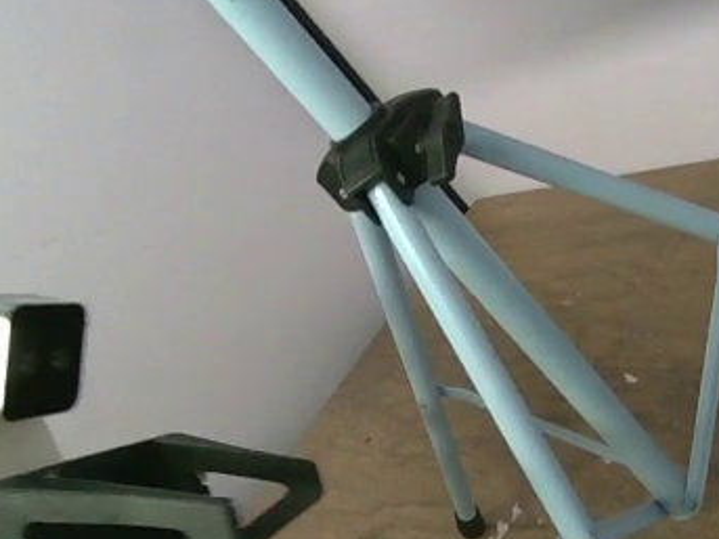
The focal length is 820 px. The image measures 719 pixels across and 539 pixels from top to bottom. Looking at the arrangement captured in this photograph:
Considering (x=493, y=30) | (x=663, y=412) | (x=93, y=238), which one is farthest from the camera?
(x=93, y=238)

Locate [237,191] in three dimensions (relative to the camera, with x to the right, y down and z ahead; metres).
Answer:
(-0.126, -0.080, 0.906)

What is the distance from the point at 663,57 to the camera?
0.648 meters

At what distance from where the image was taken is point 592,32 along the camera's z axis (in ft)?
2.223

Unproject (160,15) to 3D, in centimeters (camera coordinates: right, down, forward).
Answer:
(-19.4, -24.9, 87.4)

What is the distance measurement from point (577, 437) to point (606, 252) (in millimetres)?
216

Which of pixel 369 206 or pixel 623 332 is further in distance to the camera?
pixel 623 332

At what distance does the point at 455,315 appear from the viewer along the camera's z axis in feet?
0.986

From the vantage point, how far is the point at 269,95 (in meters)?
0.927

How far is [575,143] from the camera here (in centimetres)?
79.7

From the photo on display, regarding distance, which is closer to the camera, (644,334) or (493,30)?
(644,334)

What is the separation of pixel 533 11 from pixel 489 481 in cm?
39.5

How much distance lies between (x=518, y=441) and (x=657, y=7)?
45.0cm

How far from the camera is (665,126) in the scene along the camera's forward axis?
2.294 ft

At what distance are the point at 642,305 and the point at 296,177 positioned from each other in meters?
0.454

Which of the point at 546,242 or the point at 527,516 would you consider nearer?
the point at 527,516

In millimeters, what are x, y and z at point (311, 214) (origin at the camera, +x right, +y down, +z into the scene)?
(-52, -59, 947)

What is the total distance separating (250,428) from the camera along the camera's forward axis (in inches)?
35.42

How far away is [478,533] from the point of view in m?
0.551

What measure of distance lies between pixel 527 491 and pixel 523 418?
0.281 meters

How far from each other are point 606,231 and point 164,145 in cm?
44.9

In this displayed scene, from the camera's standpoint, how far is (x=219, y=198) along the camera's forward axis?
896mm

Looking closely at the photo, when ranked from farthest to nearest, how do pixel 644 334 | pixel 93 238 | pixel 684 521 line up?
pixel 93 238
pixel 644 334
pixel 684 521
